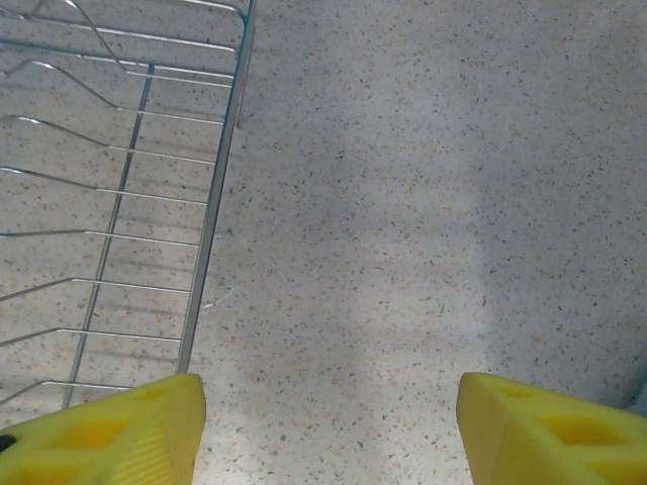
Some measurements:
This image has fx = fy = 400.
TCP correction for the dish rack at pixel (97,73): Left: 182 mm; up: 58 mm.
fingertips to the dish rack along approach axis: 268 mm.
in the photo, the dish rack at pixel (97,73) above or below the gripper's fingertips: Above.
